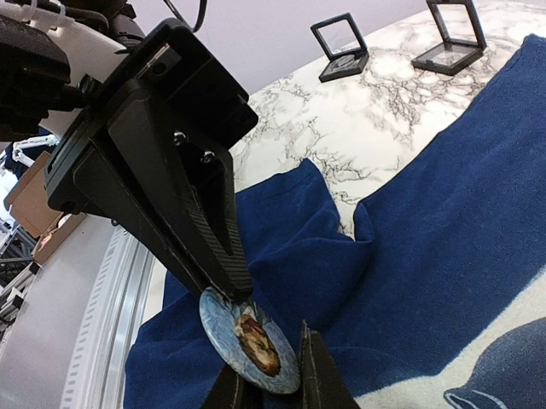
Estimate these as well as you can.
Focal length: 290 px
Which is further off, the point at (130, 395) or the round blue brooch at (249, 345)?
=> The point at (130, 395)
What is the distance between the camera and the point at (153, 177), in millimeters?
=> Roughly 95 millimeters
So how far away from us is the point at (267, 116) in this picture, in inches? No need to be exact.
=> Roughly 17 inches
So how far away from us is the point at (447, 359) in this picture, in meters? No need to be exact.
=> Roughly 0.10 meters
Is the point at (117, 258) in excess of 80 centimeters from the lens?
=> No
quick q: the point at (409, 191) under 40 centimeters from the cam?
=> Yes
